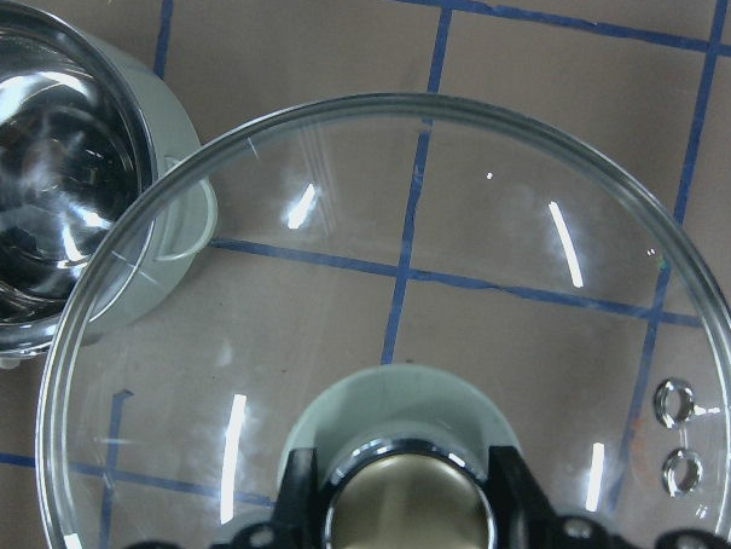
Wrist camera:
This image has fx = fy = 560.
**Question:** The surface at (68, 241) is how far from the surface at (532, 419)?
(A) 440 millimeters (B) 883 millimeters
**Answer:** A

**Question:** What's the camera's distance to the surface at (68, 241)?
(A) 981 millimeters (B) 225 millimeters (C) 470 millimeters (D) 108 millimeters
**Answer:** C

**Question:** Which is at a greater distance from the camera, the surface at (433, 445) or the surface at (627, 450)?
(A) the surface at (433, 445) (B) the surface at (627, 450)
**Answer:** B

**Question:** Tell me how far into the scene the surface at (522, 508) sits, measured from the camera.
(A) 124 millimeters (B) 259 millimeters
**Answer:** A

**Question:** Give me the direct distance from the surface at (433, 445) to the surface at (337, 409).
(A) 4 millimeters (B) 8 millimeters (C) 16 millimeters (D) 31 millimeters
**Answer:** D

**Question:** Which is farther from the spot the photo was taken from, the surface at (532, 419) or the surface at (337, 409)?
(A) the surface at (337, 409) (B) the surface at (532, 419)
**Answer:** B

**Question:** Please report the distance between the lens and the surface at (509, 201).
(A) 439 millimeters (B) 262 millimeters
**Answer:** A

